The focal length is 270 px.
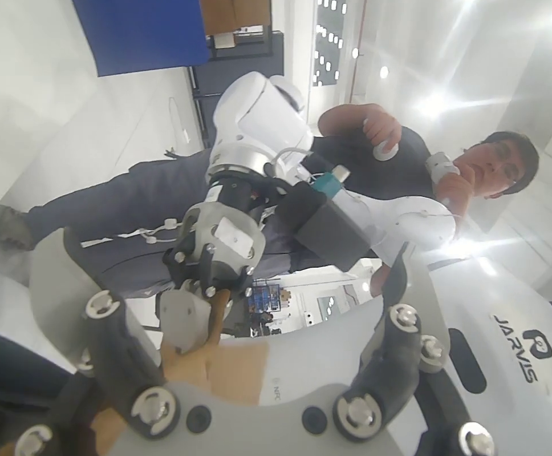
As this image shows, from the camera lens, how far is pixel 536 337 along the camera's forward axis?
293mm

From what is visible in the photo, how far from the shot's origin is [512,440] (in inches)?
9.91

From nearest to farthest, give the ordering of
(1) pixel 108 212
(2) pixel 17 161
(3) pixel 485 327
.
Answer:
(2) pixel 17 161 → (3) pixel 485 327 → (1) pixel 108 212

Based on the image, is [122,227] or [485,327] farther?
[122,227]

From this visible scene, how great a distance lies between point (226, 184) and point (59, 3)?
40.2 cm

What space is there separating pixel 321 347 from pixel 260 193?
0.836 ft

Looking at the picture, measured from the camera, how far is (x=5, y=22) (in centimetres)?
25.6

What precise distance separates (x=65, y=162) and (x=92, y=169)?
23.2cm

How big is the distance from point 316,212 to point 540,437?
0.33 metres

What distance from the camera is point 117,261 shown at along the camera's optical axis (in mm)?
792

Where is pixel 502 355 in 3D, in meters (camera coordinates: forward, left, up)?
(0.287, -0.241, -0.135)

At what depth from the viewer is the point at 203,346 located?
0.20 meters

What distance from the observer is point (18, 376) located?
536 mm

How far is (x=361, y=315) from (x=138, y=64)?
1.982 feet

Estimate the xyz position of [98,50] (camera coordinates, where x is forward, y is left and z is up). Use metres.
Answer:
(0.456, 0.316, 0.318)

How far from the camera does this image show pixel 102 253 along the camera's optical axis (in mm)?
821

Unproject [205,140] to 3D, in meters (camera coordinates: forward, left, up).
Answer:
(4.988, 1.311, 1.614)

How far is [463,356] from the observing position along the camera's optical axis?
30.9cm

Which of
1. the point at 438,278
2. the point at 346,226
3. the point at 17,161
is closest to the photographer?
the point at 346,226

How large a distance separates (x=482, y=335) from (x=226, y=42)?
182.4 centimetres

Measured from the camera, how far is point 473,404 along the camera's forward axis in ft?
0.93

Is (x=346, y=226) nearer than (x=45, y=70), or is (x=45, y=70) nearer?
(x=346, y=226)

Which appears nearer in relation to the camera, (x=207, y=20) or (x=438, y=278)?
(x=438, y=278)
